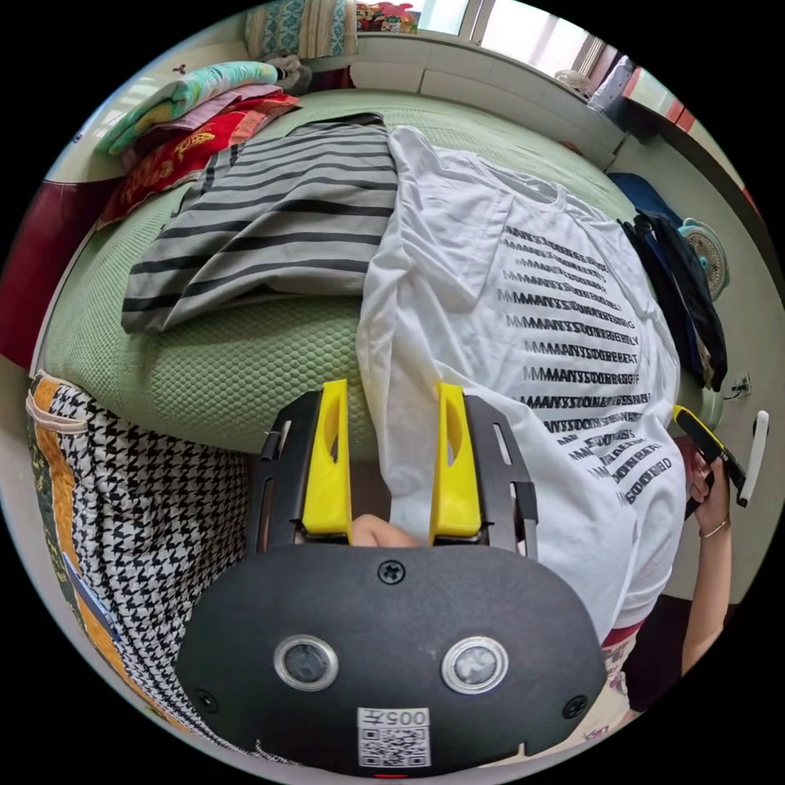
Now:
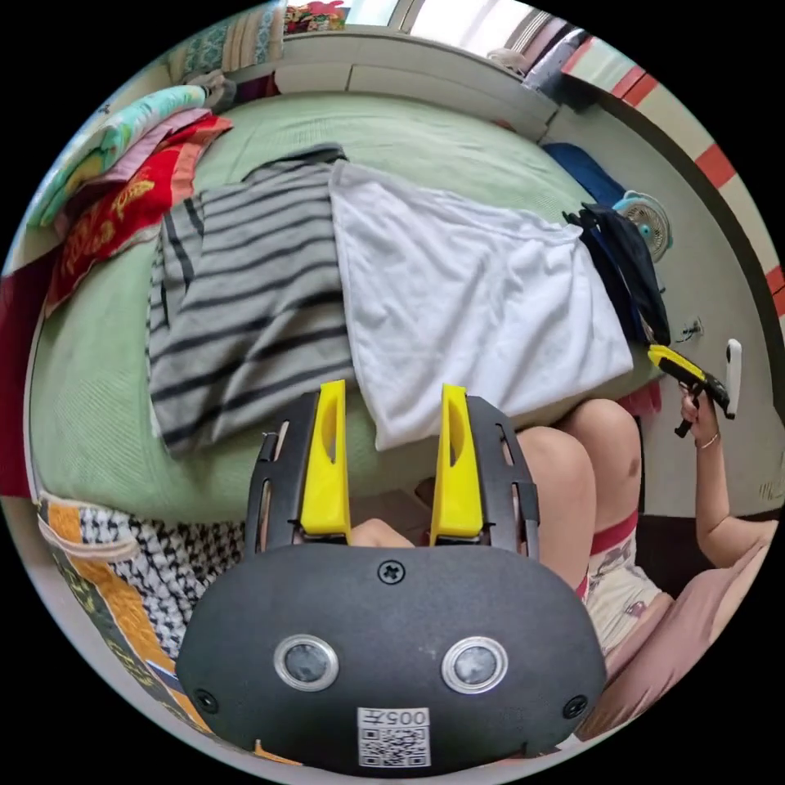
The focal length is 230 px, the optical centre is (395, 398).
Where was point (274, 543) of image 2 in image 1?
on the gripper
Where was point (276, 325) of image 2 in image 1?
[254, 223]
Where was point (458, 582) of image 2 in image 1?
on the gripper
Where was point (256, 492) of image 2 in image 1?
on the gripper
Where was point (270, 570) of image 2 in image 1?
on the gripper
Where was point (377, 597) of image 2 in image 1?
on the gripper
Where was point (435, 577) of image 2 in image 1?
on the gripper
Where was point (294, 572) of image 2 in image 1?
on the gripper
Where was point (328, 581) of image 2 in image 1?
on the gripper
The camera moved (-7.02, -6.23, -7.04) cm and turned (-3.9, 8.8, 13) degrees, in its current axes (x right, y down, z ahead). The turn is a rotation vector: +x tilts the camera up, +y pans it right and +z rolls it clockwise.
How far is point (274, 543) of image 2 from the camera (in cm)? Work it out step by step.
Match in image 1: it moves with the camera, so can't triangulate
Depth ≈ 5.5 cm
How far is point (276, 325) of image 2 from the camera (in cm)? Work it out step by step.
Match in image 1: (254, 223)
Lens distortion: too large to triangulate
Depth ≈ 18.1 cm
